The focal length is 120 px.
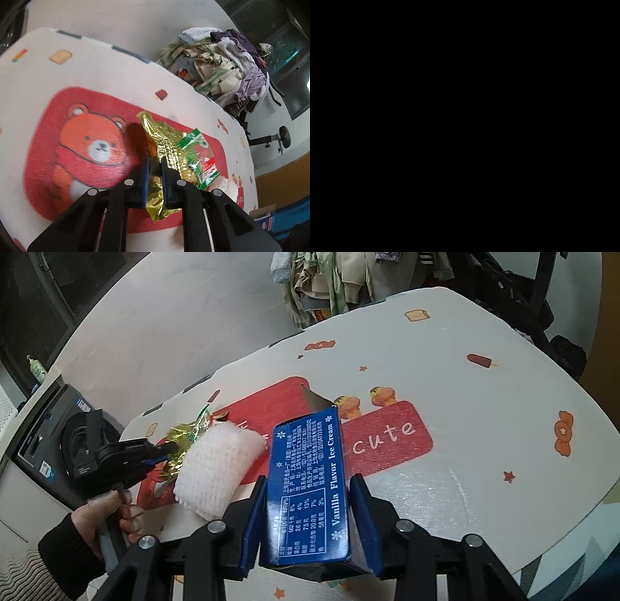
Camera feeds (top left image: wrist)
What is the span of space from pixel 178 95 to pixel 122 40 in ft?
2.511

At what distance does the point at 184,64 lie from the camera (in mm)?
663

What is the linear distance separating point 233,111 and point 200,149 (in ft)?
2.646

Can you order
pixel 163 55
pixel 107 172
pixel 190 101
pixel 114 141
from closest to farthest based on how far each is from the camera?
pixel 107 172 → pixel 114 141 → pixel 190 101 → pixel 163 55

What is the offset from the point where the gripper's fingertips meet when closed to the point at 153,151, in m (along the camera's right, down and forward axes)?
(0.000, -0.008, 0.004)

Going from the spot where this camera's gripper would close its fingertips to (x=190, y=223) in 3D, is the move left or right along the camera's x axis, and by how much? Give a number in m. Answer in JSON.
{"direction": "right", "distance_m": 0.019}

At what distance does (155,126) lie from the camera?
0.146m

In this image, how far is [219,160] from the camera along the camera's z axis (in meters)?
0.251

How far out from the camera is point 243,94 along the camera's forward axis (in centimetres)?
52.5

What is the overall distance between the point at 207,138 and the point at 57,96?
11.82 inches

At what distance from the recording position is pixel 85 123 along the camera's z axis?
5.17 inches

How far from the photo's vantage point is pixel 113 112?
0.161 m

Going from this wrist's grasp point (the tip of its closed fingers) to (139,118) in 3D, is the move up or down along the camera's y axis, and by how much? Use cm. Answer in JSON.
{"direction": "up", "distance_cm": 4.8}

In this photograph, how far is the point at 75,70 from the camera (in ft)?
0.492

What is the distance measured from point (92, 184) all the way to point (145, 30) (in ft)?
3.086

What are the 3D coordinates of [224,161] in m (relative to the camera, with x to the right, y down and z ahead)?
(0.185, 0.085, 0.265)

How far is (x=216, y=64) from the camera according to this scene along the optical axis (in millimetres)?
518

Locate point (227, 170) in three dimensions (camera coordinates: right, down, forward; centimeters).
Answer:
(18.8, 10.9, 25.3)

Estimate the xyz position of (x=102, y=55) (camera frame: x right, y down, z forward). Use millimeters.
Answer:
(-109, -154, 199)

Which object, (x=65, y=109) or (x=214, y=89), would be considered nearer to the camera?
(x=65, y=109)

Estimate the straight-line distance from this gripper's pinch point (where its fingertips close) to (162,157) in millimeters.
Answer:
15

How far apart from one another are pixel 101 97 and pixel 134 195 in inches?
5.63

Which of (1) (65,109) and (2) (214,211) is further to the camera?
(1) (65,109)

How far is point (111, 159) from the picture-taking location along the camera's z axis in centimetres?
13.1

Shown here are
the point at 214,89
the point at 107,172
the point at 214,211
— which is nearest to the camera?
the point at 214,211

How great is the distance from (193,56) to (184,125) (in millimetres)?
608
